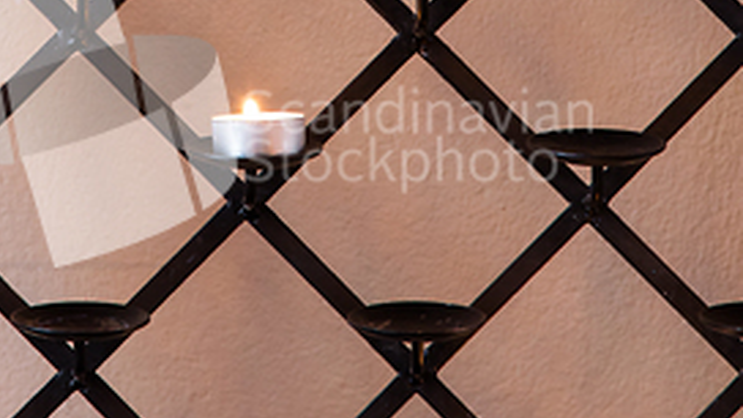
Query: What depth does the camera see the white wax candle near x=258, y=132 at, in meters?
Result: 1.14
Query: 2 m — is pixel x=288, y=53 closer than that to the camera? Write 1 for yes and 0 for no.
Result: 1
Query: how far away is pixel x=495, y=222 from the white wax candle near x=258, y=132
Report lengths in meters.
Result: 0.20
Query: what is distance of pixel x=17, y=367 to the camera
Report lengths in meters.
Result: 1.31
